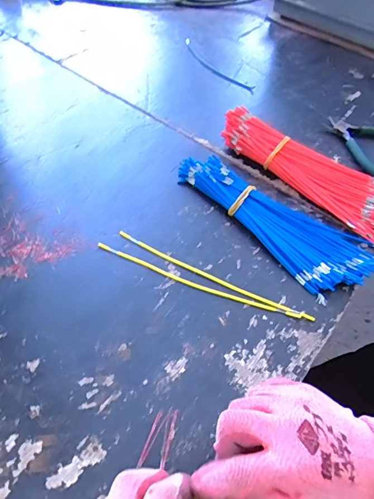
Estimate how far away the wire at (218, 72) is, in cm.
70.1
